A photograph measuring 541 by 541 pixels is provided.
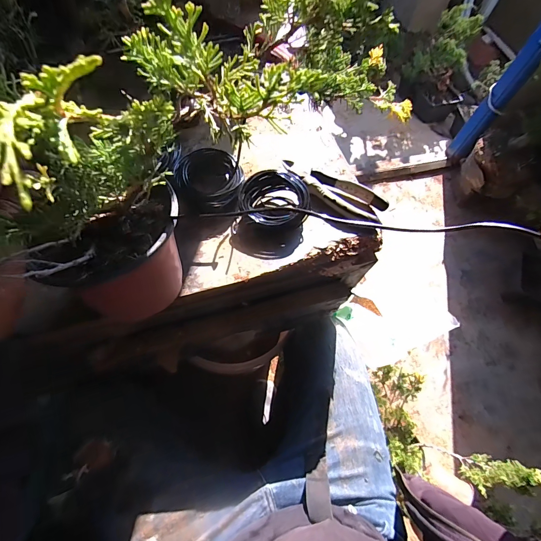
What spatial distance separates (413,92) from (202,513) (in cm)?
182.0

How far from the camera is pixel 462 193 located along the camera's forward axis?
4.036ft

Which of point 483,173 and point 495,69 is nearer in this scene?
point 483,173

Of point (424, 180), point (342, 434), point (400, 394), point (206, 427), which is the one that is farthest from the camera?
point (424, 180)

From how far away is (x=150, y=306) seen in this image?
32.9 cm

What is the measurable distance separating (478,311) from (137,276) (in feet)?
3.752

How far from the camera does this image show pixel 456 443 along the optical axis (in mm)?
890

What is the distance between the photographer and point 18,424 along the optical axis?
0.788 ft

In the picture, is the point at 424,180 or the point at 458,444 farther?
the point at 424,180

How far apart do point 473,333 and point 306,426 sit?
787 millimetres

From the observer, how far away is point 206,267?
0.386 meters

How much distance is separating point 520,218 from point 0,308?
1.444 metres

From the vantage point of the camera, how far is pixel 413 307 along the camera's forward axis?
1057 millimetres

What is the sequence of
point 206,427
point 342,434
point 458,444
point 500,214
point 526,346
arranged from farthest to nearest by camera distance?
point 500,214 → point 526,346 → point 458,444 → point 206,427 → point 342,434

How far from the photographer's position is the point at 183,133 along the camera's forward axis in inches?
18.96

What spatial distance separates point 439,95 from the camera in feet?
4.993

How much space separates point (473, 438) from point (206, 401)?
76.1 centimetres

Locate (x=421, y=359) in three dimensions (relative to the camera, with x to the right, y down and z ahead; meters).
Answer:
(0.468, 0.275, 0.984)

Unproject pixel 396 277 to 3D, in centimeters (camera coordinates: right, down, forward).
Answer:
(44.6, 2.3, 112.4)

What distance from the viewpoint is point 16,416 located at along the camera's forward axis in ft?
0.785

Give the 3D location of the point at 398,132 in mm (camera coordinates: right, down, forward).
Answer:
(602, -652, 1494)

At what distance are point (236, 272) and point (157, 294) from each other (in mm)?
98

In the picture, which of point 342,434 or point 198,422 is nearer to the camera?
point 342,434
